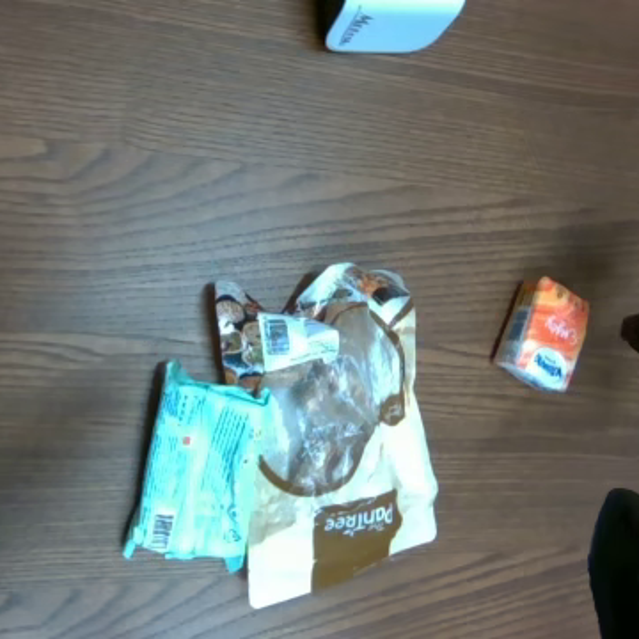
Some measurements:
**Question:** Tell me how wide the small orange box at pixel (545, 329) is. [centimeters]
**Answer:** 5.8 cm

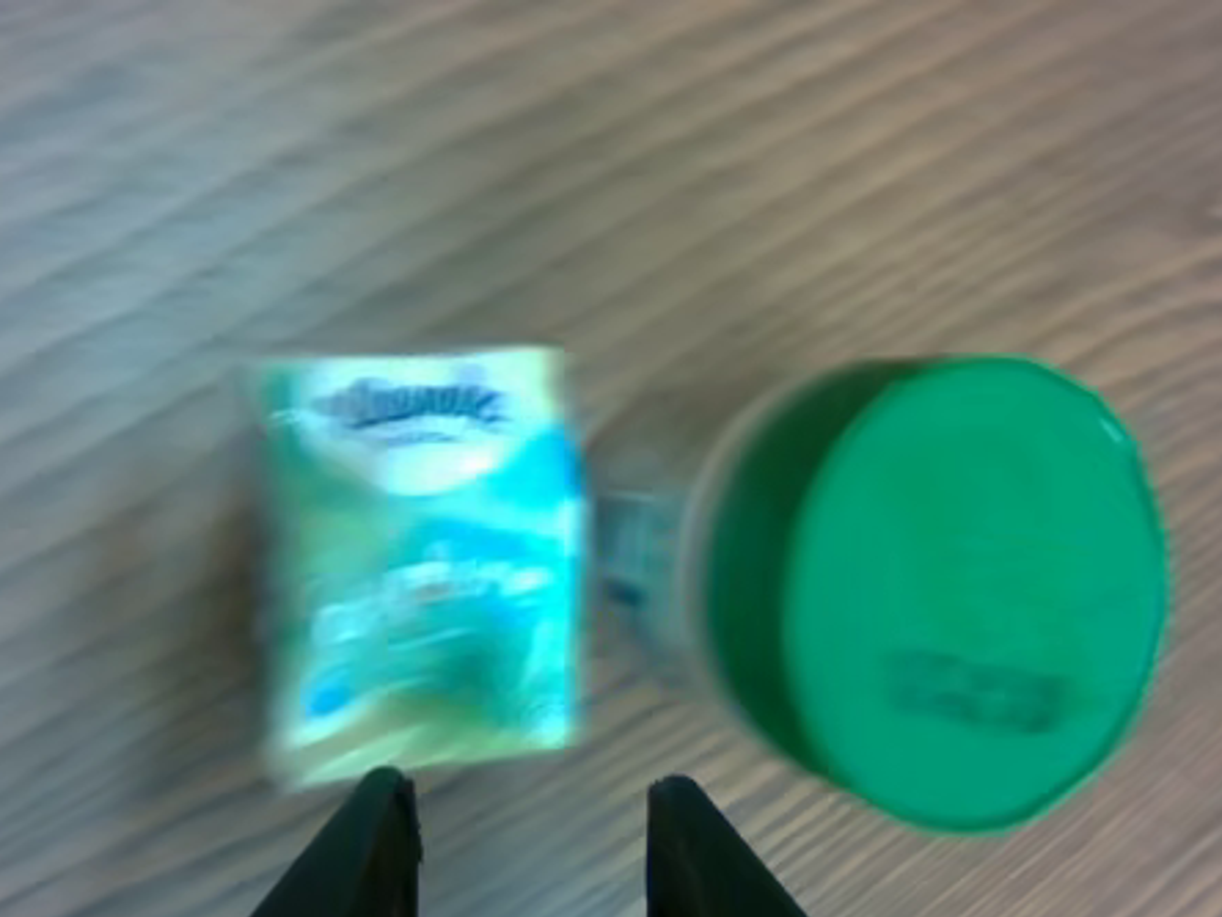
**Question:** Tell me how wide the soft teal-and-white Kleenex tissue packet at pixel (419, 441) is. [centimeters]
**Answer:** 5.2 cm

